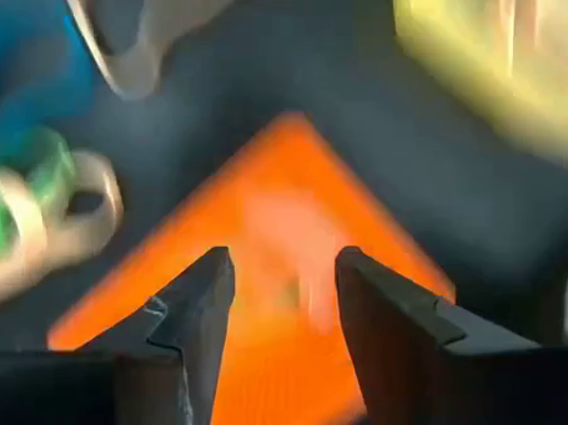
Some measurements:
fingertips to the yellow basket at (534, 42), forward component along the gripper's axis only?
About 11.3 centimeters.
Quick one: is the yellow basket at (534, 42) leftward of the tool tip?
nope
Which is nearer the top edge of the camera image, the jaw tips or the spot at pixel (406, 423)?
The jaw tips.
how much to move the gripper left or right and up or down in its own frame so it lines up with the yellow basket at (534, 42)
Right: 12.6 centimeters, up: 5.9 centimeters.
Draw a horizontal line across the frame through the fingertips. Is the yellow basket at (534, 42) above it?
Yep.
